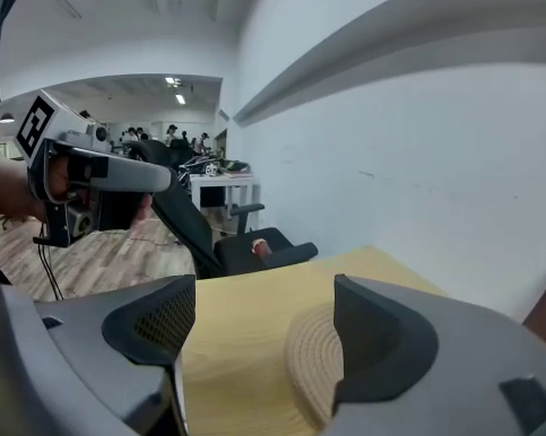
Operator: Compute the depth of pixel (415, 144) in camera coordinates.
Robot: 385 mm
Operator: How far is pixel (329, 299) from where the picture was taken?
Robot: 363 mm
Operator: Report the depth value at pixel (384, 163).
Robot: 493 mm
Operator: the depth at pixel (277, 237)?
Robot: 1131 mm
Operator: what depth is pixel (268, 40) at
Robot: 818 mm
